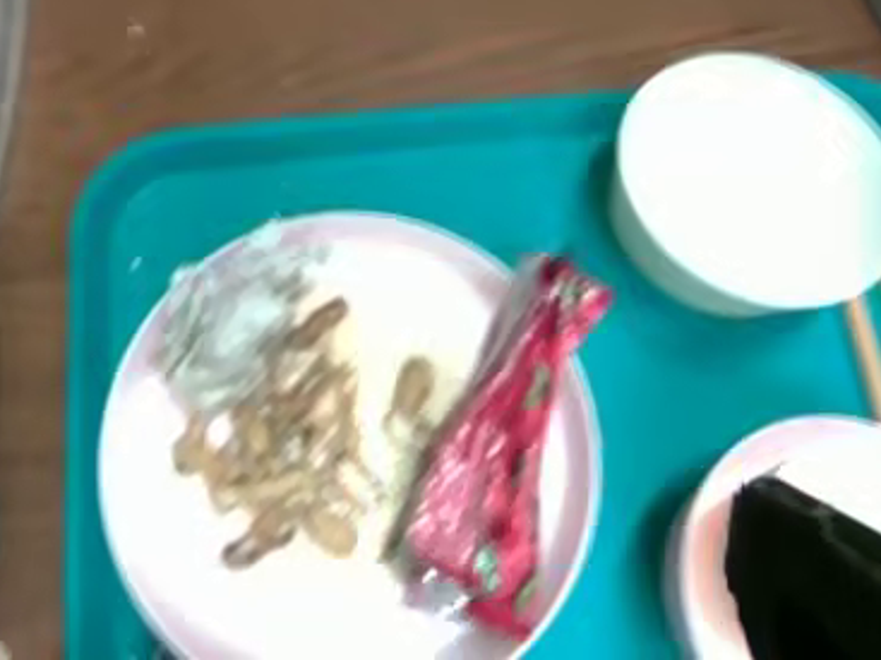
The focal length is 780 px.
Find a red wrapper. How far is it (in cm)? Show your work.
Pixel: (498, 445)
Edge pixels: (462, 591), (538, 256)
Size in pixels = sqrt((538 - 462)^2 + (591 - 256)^2) = 344 px
Actual size: about 12.6 cm
Distance from the camera = focal length * actual size / size in pixels = 780 * 12.6 / 344 = 28.6 cm
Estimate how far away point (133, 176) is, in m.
0.349
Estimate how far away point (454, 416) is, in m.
0.289
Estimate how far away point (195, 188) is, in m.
0.356
